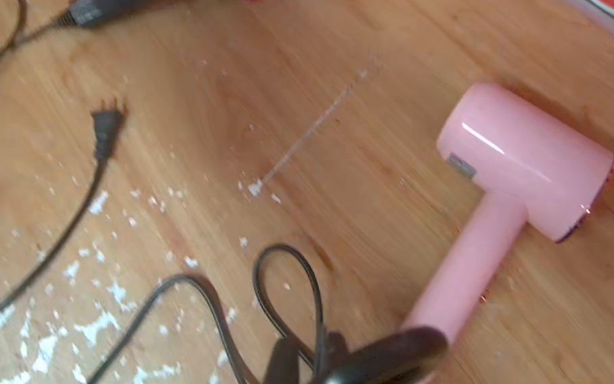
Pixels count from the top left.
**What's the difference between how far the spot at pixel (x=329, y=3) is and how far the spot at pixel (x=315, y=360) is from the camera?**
11.3 cm.

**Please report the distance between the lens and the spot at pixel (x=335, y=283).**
38.1 cm.

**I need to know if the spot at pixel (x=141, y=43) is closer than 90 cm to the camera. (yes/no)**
Yes.

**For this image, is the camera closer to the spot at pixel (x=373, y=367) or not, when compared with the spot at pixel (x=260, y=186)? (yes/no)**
Yes.

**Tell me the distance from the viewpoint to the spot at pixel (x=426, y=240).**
38.6 cm.

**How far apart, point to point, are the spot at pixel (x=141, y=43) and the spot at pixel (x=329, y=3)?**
20.6 cm.

